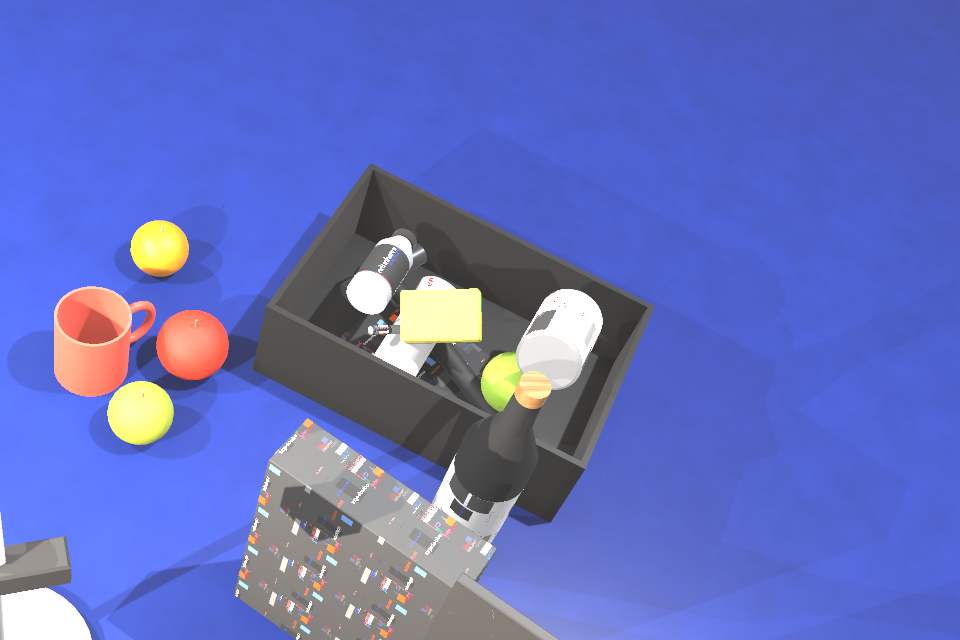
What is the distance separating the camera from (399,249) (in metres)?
1.436

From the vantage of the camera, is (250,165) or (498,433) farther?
(250,165)

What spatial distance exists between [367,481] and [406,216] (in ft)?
1.751

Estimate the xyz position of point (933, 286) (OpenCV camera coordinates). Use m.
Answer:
(0.660, -0.049, 1.822)

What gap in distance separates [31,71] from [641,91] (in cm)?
87.8

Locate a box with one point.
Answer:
(349,547)

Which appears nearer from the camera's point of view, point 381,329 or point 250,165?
point 381,329

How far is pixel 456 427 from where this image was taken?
1352 mm

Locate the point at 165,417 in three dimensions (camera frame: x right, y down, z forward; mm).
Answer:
(-327, 101, 1303)

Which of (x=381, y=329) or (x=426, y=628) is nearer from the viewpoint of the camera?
(x=426, y=628)

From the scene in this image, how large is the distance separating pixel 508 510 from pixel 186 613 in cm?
33.4

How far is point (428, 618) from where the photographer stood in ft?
3.543

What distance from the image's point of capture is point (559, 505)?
1.378m

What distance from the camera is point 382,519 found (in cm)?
104.8

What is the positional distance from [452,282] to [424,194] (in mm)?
137

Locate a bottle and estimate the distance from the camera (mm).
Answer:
[382,272], 1397 mm

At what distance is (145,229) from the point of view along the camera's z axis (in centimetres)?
143.3

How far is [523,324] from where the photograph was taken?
1.568m

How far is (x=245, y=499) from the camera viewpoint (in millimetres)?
1325
